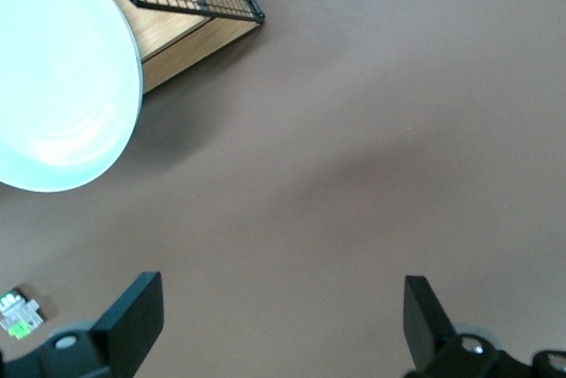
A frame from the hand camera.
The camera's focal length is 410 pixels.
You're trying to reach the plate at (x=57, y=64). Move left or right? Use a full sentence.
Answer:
The plate at (x=57, y=64) is positioned to the gripper's left.
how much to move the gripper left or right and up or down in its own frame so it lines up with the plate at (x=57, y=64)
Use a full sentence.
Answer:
Aligning the claw with the plate at (x=57, y=64) in the gripper frame takes 0.180 m left and 0.095 m up.
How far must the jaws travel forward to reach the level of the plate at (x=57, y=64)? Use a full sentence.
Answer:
The along-axis distance from the fingertips to the plate at (x=57, y=64) works out to 0.156 m.
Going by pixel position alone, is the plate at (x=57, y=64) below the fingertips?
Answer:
No.
